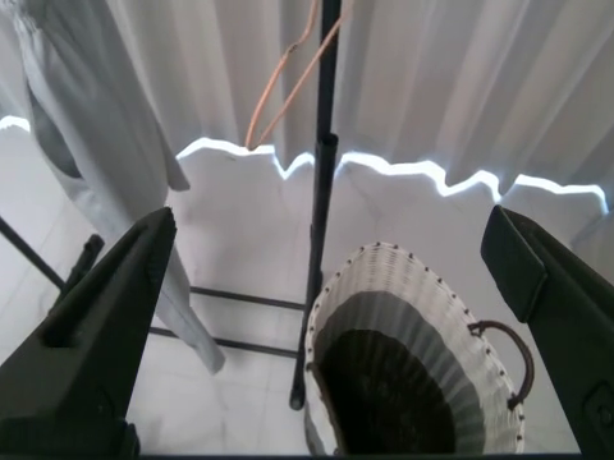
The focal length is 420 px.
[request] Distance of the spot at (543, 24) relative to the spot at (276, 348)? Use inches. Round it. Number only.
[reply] 42
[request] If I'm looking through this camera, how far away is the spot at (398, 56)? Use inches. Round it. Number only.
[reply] 46
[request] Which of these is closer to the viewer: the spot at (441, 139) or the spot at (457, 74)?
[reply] spot at (457, 74)
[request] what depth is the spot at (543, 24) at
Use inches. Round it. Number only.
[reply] 41
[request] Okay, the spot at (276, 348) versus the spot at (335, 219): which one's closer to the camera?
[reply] spot at (276, 348)
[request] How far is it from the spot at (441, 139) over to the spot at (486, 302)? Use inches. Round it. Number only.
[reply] 22
